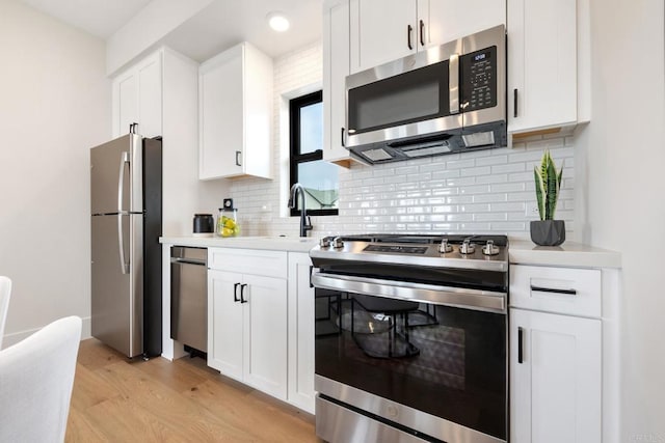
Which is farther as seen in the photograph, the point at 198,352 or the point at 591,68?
the point at 198,352

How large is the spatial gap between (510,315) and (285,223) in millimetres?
1915

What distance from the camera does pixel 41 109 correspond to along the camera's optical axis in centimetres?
269

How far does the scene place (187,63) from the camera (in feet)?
8.91

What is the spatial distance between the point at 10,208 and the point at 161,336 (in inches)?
66.2

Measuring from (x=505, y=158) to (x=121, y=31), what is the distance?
3.54 metres

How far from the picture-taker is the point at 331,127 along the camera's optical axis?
75.3 inches

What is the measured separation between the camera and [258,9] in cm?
213

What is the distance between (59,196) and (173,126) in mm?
1316

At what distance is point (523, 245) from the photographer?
1.33m

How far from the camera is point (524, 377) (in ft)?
3.47

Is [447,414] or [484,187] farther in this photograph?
[484,187]

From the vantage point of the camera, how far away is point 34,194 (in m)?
2.65

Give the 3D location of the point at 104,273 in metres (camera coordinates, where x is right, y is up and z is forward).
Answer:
(-1.97, -0.45, 2.60)

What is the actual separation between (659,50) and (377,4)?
4.55 feet

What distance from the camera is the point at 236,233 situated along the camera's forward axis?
103 inches

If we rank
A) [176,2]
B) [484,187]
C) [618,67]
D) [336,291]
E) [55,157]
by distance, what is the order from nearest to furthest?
1. [618,67]
2. [336,291]
3. [484,187]
4. [176,2]
5. [55,157]

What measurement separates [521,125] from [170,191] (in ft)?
8.28

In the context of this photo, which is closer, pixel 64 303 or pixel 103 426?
pixel 103 426

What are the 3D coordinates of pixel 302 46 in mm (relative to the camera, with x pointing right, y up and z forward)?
(-248, 1472, 2529)

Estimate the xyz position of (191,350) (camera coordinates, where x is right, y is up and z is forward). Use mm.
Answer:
(-1175, -1076, 2520)

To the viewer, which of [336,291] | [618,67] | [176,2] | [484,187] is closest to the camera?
[618,67]

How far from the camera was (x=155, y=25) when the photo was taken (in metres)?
2.50
